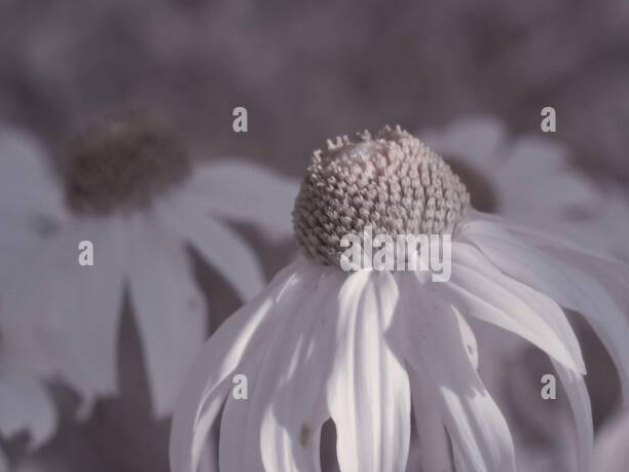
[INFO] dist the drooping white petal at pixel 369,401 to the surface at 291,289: 21 millimeters
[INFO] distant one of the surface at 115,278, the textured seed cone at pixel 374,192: The surface at 115,278
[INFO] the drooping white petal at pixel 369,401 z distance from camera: 206 millimeters
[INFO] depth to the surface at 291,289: 221 millimeters
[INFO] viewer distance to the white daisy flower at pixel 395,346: 210 millimeters
